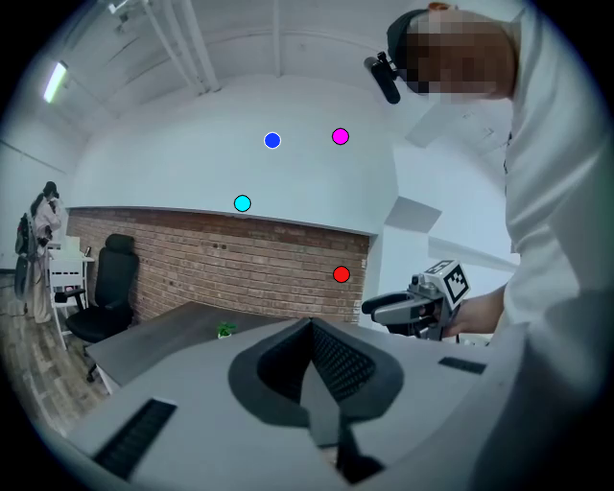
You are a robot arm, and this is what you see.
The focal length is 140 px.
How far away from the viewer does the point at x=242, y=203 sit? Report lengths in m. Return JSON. {"value_m": 0.867}
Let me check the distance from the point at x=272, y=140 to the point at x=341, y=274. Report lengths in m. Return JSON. {"value_m": 1.110}
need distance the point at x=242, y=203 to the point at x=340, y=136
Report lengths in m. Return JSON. {"value_m": 0.893}
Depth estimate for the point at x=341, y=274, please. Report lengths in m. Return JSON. {"value_m": 1.026}
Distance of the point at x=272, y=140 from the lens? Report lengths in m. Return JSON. {"value_m": 0.913}
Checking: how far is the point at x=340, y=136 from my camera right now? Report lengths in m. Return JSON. {"value_m": 0.955}
